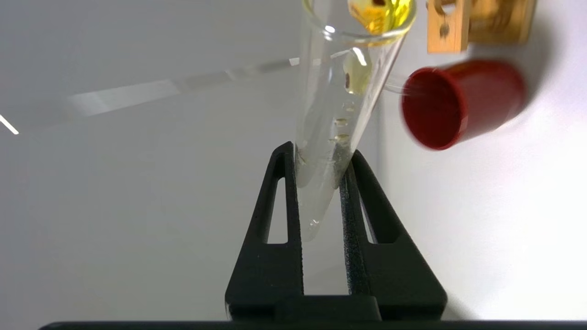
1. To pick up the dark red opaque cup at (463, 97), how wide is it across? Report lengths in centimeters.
7 cm.
